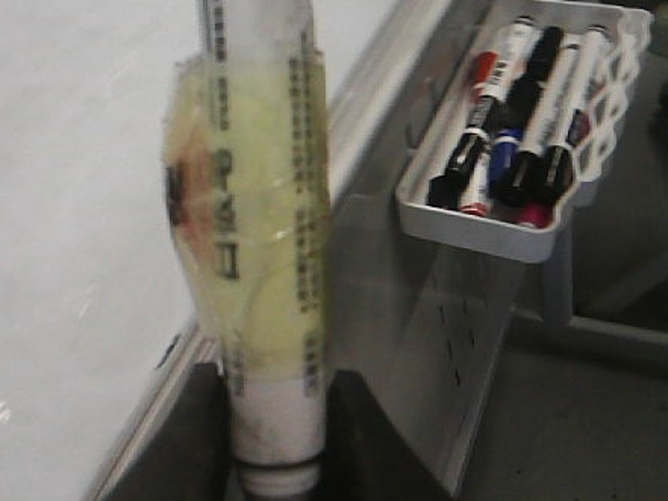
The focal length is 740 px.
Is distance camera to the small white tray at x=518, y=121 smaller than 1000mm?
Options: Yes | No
Yes
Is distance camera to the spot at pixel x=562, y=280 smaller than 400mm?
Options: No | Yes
No
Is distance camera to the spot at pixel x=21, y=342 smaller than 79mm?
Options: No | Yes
No
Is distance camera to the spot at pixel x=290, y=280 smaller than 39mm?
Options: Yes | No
No
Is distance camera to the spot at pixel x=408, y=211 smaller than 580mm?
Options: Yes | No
Yes
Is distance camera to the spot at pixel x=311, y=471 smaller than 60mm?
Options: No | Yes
No
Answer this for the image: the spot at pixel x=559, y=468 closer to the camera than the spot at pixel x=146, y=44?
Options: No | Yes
No
